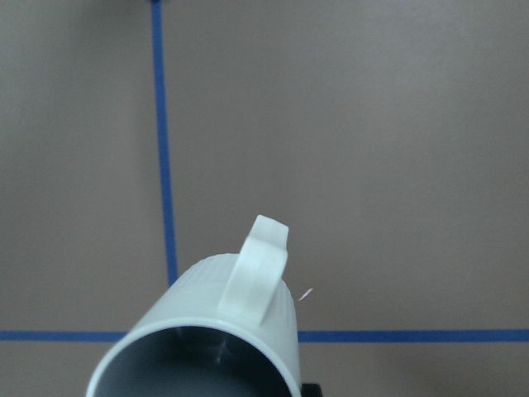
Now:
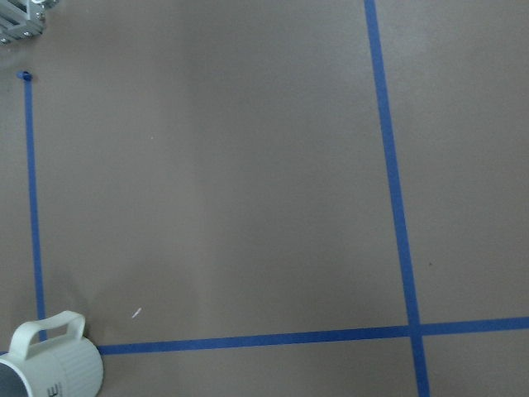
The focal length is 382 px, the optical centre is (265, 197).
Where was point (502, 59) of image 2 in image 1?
out of view
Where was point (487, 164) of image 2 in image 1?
out of view
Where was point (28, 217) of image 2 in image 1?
[155, 169]
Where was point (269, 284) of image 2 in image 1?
[485, 270]
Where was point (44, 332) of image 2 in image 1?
hidden
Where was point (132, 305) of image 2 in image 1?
[296, 285]
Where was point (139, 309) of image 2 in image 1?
[309, 290]
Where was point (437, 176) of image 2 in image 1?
out of view
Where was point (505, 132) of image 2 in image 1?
out of view
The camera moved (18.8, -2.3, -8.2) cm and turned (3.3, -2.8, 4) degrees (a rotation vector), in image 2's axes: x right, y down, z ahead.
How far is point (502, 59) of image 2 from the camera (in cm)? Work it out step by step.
Same point in image 1: out of view, so can't triangulate
Estimated depth ≈ 33.7 cm
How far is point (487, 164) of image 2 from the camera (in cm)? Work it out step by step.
Same point in image 1: out of view, so can't triangulate
Estimated depth ≈ 33.4 cm
